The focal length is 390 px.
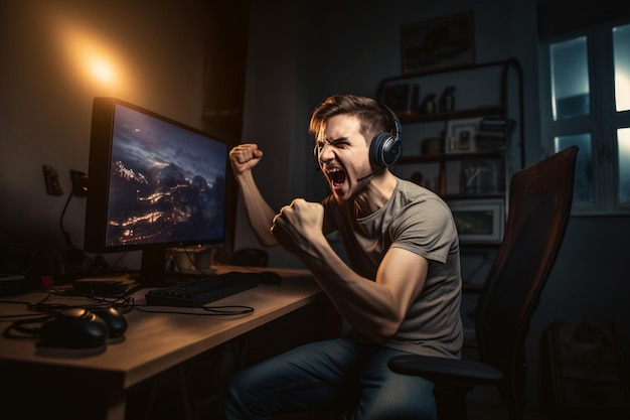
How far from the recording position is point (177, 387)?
2.28 meters

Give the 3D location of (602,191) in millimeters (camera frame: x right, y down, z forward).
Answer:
(1961, -124, 2688)

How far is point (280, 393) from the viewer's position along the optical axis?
106 cm

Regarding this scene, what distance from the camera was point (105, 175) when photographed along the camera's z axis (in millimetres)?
983

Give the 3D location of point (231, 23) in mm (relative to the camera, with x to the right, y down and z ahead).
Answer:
(-645, -1446, 3059)

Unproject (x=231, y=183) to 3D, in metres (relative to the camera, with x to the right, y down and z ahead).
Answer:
(-0.68, -0.21, 3.23)

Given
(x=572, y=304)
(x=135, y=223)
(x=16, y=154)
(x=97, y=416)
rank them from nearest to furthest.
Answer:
1. (x=97, y=416)
2. (x=135, y=223)
3. (x=16, y=154)
4. (x=572, y=304)

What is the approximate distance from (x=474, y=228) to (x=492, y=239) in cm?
14

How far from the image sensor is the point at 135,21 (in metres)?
2.13

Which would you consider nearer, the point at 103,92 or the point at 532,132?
the point at 103,92

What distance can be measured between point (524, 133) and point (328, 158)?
2107 millimetres

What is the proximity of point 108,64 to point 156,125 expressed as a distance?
103 cm

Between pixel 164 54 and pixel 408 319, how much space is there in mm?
2129

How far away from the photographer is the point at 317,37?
11.1 ft

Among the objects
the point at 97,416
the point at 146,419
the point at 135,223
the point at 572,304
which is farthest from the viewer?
the point at 572,304

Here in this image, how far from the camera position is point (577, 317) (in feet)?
8.33

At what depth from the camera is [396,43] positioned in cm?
327

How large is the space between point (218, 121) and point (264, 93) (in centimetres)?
40

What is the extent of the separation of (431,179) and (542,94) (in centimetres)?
102

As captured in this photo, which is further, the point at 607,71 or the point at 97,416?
the point at 607,71

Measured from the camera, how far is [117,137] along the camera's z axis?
1.01m

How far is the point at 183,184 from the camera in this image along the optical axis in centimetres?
131

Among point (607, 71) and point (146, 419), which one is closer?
point (146, 419)
